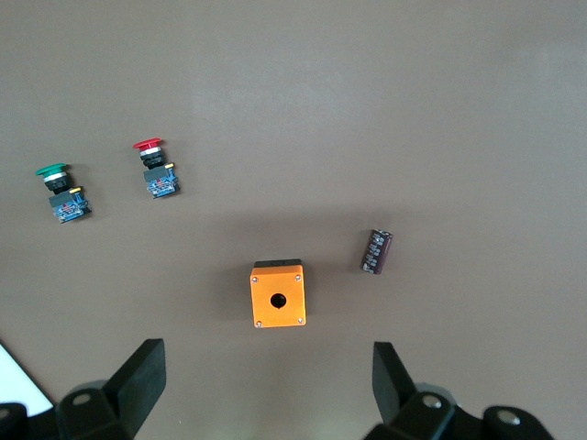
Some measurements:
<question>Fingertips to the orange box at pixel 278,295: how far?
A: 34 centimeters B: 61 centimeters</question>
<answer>A</answer>
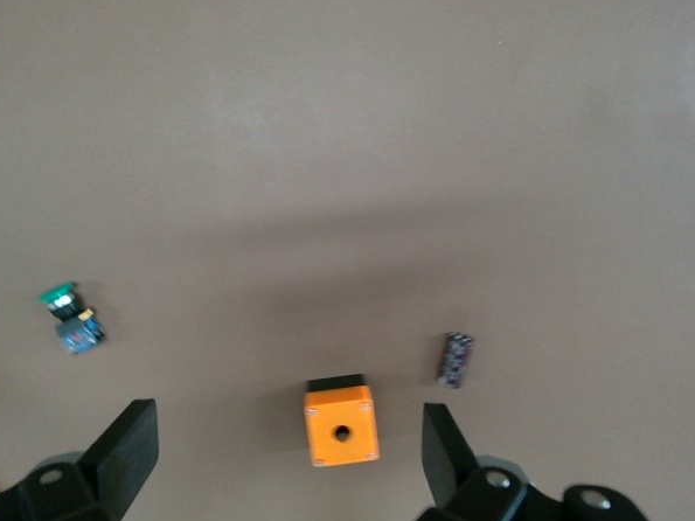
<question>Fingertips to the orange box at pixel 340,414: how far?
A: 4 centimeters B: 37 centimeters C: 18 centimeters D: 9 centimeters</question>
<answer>B</answer>
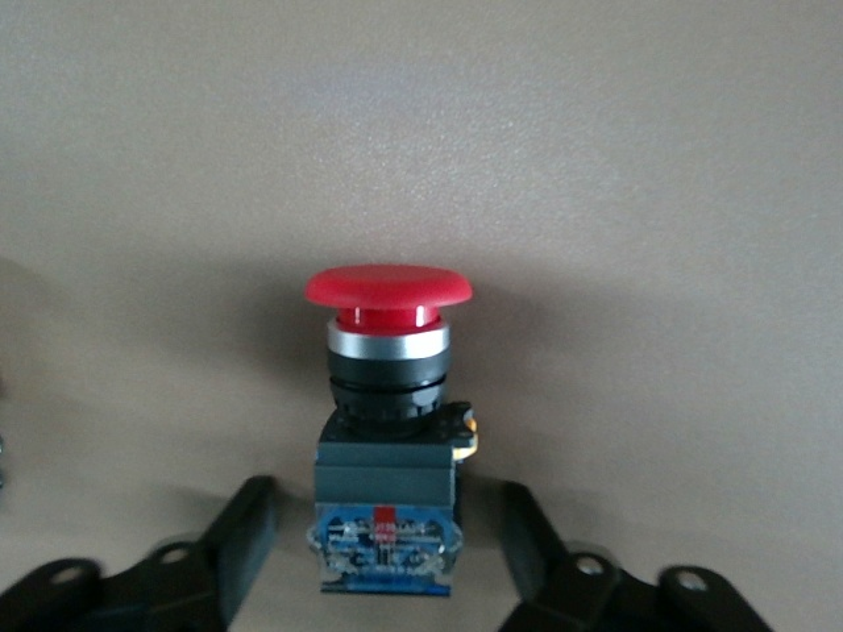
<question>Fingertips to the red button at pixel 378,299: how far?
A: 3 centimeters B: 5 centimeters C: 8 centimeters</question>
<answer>C</answer>
